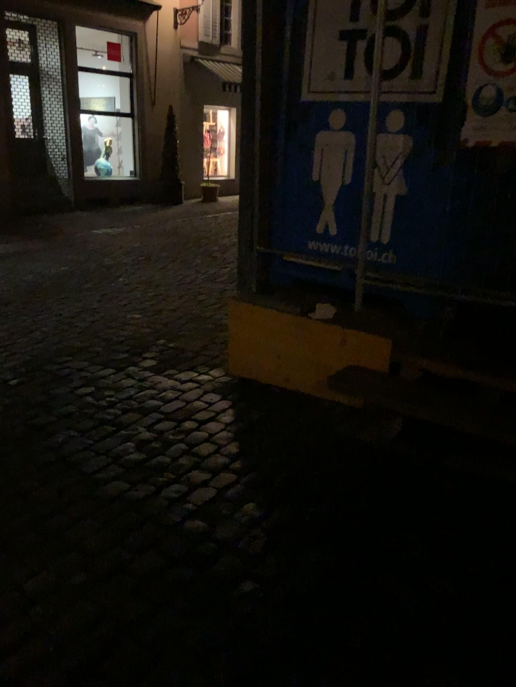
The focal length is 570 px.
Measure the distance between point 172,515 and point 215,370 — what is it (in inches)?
59.4

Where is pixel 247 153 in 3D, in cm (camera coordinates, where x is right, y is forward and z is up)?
(-6, 342, 110)

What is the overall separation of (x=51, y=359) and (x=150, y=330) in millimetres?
814

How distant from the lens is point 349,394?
9.04 feet

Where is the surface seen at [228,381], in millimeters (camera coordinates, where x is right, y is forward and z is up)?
(-176, 3508, -279)

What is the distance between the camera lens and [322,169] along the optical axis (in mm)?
3012

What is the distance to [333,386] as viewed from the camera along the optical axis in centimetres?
276

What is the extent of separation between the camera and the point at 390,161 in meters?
2.79

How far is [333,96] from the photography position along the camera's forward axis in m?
2.88

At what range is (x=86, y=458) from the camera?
2.73 meters

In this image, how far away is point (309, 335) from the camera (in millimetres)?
3148

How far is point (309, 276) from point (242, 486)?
147cm

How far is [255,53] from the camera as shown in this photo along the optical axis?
10.3ft

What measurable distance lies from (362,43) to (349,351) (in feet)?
4.97

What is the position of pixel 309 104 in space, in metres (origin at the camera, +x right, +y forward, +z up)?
(0.27, 2.98, 1.21)

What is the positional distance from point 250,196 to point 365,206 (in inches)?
34.2

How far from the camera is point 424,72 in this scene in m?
2.58
